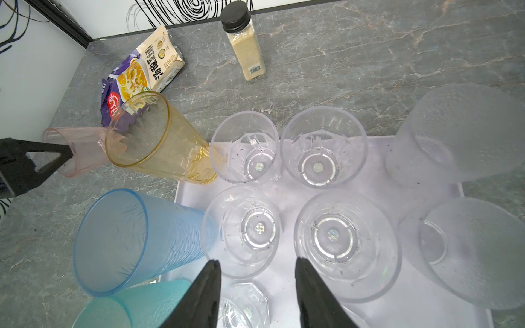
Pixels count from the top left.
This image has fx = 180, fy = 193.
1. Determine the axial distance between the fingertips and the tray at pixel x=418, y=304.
4.8 cm
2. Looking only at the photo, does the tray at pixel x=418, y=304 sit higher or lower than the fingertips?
lower
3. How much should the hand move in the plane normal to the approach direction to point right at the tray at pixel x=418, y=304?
17.5 cm right, 12.8 cm down
